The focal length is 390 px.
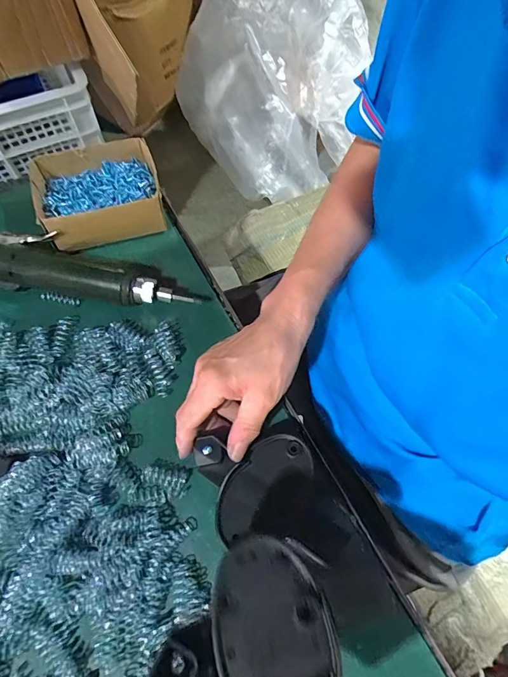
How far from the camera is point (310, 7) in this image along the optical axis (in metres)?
0.89

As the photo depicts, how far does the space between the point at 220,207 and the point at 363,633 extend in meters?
1.24

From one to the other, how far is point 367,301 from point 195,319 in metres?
0.18

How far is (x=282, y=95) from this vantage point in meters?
0.95

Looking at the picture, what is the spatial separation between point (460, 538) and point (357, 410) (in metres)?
0.14

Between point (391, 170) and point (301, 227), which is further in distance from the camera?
point (301, 227)

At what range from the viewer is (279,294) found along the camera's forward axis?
0.32 m

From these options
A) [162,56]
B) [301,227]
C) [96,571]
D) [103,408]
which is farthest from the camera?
[162,56]

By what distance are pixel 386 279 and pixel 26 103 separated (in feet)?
2.50

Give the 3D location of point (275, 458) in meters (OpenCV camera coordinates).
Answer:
(0.018, 0.101, 0.329)

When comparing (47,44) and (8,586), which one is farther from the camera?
(47,44)

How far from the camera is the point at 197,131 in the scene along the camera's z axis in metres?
1.08

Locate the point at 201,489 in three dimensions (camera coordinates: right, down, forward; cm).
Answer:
(-4.6, 13.4, 34.5)

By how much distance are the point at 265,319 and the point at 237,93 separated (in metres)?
0.95

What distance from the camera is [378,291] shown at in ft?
0.98

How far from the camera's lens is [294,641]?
21.7 centimetres

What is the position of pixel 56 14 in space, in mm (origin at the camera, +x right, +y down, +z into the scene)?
(-282, -462, 557)

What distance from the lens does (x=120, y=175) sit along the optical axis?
0.45m

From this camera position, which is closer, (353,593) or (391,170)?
(391,170)

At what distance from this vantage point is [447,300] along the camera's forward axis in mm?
224

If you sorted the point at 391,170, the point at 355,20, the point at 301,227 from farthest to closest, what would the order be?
the point at 355,20 > the point at 301,227 > the point at 391,170

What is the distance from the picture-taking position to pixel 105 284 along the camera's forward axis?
38.8 cm

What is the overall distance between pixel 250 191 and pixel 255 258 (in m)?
0.46
